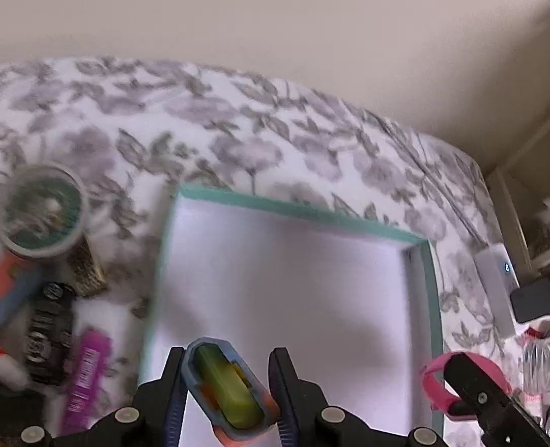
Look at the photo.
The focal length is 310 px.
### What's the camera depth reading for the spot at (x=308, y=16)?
33.3 centimetres

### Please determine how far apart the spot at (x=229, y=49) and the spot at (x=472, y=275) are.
40.8 centimetres

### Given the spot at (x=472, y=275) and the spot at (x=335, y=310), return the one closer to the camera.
The spot at (x=335, y=310)

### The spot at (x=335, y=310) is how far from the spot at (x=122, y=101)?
30.2 centimetres

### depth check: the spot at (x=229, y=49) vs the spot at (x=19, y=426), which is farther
The spot at (x=229, y=49)

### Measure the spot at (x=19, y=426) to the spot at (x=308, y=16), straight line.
48.1 centimetres

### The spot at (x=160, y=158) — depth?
26.9 centimetres

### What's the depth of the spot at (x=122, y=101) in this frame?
29.9 centimetres

